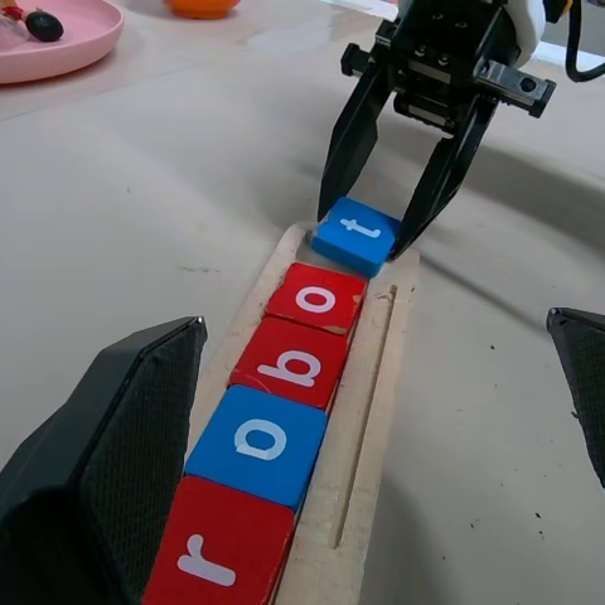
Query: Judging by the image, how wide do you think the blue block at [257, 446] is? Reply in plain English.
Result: About 1.3in across.
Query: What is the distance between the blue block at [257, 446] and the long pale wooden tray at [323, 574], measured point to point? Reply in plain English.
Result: approx 1.5in
